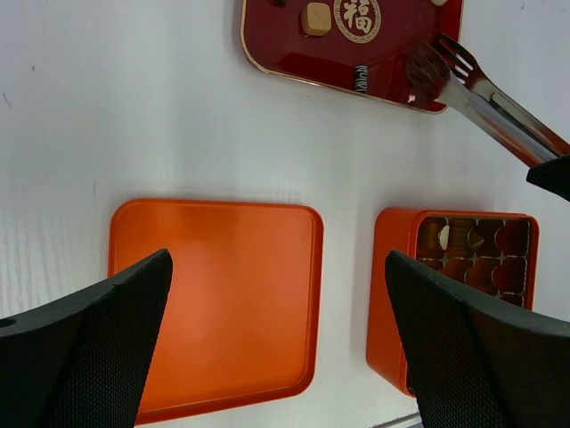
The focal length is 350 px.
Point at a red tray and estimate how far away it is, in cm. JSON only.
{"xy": [276, 44], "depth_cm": 31.4}
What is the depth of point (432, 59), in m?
0.35
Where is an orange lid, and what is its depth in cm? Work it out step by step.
Pixel: (236, 345)
Opposite edges: (210, 410), (217, 202)
Apparent span = √((217 - 210)² + (410 - 202)²) = 208 px
True span ≈ 18.6 cm
Depth = focal length × true span / apparent span = 350 × 18.6 / 208 = 31.3 cm
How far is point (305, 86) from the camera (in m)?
0.33
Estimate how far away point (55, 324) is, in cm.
7.6
